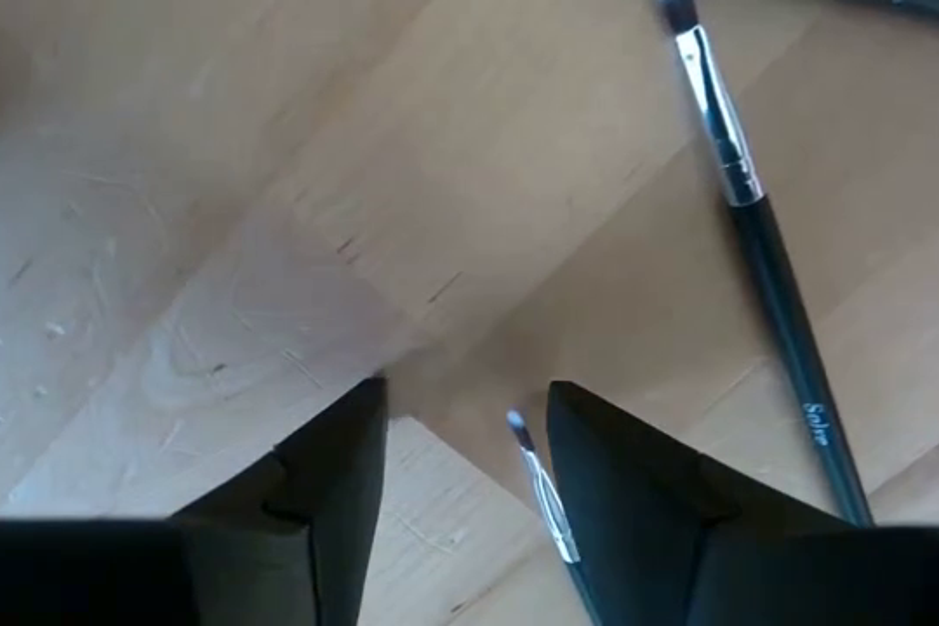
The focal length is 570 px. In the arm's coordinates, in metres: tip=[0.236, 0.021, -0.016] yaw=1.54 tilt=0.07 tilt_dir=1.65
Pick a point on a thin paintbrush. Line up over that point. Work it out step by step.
Thin paintbrush: pixel (543, 496)
Spot straight below the gripper: (473, 401)
Offset right in the image ≈ 0.016 m
Offset up in the image ≈ -0.024 m
Image right, in the arm's axes = (cos(yaw), sin(yaw)) = (cos(1.54), sin(1.54)) = (0.031, 1.000)
Image up, in the arm's axes = (-sin(yaw), cos(yaw)) = (-1.000, 0.031)
Move = offset right × image right + offset up × image up = 0.016 × (0.031, 1.000) + (-0.024) × (-1.000, 0.031) = (0.024, 0.015) m
Goal = tip + move = (0.236, 0.021) + (0.024, 0.015) = (0.260, 0.036) m
Length of the move = √(0.024² + 0.015²) = 0.028 m
Lined up already (within 0.02 m)? 0.028 ≥ 0.02, so no
